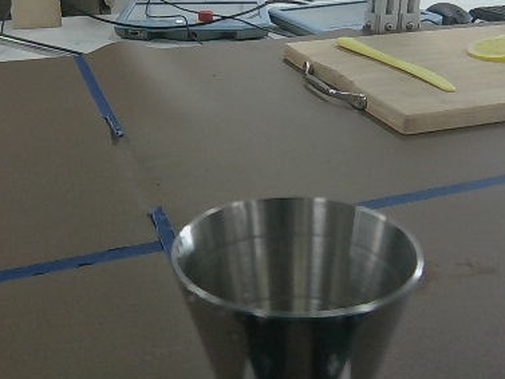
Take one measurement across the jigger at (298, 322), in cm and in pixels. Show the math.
Actual size ≈ 4.7 cm
Endpoints: (194, 322), (397, 322)
Size in the image = 397 - 194 = 203 px
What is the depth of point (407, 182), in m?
0.42
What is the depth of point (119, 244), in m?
0.35
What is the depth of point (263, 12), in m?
1.26
